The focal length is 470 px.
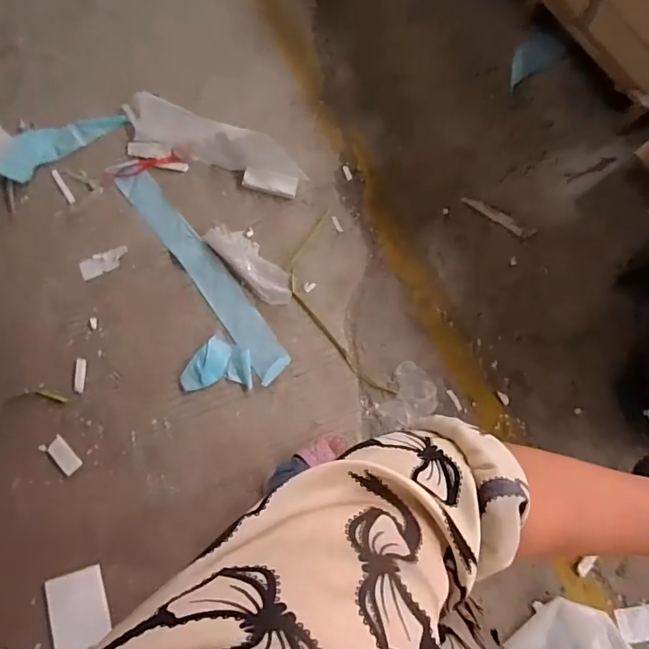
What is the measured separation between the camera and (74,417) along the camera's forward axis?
1.26 metres

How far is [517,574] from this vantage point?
1.18m

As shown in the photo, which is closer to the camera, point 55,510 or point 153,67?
point 55,510

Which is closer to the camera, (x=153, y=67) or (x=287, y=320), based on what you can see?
(x=287, y=320)

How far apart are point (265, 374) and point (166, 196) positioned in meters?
0.62

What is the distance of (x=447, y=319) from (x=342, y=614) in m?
1.25

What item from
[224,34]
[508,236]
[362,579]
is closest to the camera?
[362,579]

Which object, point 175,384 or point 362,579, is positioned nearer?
point 362,579

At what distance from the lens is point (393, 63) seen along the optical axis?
146.9cm

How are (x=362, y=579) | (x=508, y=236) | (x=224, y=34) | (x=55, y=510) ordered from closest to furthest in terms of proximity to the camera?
(x=362, y=579)
(x=55, y=510)
(x=508, y=236)
(x=224, y=34)

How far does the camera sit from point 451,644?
22.7 centimetres

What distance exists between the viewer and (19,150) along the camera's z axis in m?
1.35

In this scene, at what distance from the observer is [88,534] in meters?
1.17

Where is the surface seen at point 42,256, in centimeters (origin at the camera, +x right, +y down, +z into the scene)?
(-80.2, -19.2, 132.5)

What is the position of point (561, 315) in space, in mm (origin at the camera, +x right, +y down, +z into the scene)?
(655, -24, 1285)

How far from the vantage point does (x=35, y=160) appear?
4.524 ft

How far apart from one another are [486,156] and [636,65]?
0.50 m

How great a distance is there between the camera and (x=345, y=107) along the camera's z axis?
1532mm

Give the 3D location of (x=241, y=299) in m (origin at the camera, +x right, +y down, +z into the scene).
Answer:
(-0.240, -0.072, 1.346)

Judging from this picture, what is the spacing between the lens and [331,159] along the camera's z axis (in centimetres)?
148.5

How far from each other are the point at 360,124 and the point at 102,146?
31.85 inches

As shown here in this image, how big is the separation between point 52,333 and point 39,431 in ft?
0.86

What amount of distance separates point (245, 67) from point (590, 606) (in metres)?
1.86
